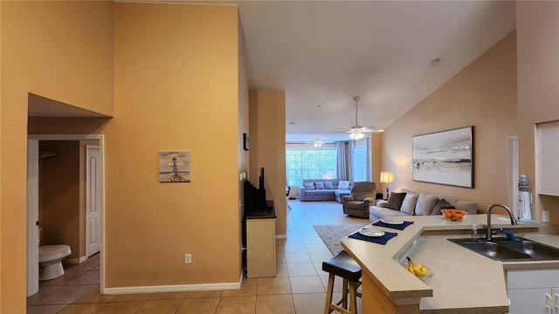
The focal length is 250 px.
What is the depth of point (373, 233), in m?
2.00
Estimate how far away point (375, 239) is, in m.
1.92
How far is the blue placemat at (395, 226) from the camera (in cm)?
228.3
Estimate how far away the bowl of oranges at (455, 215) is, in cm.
241.3
